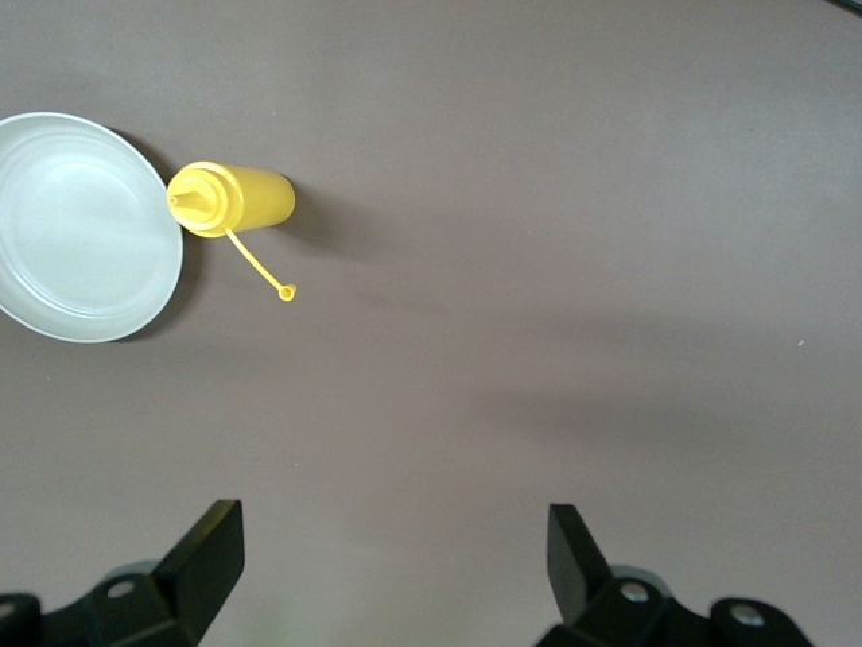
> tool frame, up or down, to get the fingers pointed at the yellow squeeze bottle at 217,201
Go up.
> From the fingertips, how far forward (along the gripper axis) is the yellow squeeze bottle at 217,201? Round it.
17 centimetres along the approach axis.
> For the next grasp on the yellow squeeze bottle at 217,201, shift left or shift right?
Left for the yellow squeeze bottle at 217,201.
